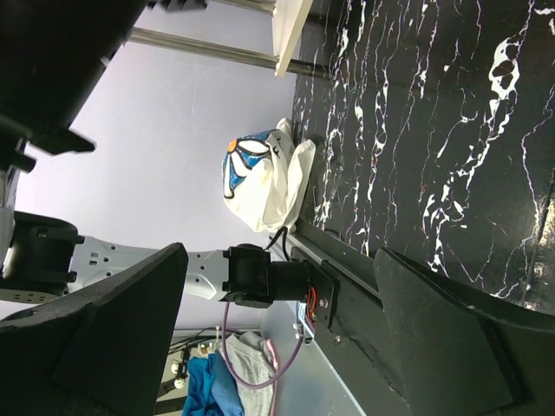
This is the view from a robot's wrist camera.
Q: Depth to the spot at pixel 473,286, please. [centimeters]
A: 25.2 cm.
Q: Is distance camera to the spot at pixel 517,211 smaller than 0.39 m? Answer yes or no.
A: Yes.
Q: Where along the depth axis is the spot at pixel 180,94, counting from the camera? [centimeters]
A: 72.6 cm.
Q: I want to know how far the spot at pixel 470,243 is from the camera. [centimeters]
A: 25.7 cm.
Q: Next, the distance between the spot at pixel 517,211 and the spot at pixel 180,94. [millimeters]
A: 675 mm.
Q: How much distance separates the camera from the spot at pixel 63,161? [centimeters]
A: 69.8 cm.
